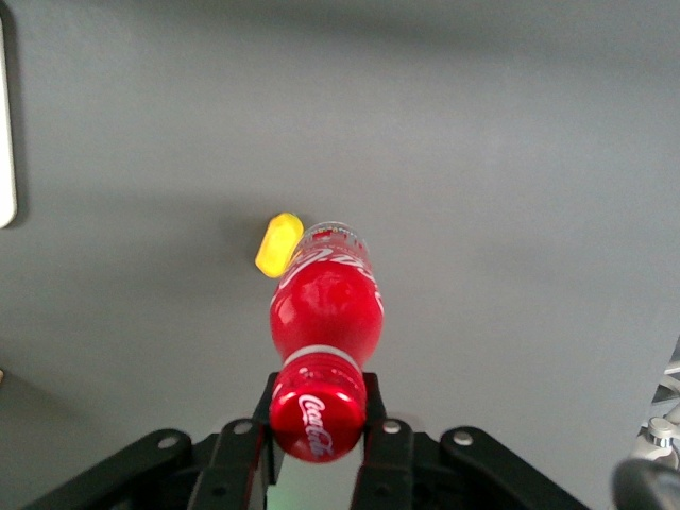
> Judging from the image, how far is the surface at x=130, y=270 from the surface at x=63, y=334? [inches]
roughly 5.4 inches
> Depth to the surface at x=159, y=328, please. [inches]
roughly 21.9 inches
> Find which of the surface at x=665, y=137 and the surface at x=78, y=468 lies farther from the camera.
the surface at x=78, y=468
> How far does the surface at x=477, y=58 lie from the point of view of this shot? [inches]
roughly 18.5 inches
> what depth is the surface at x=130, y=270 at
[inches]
roughly 20.8 inches
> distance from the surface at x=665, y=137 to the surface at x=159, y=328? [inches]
roughly 27.7 inches
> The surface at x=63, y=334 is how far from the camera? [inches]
roughly 21.7 inches
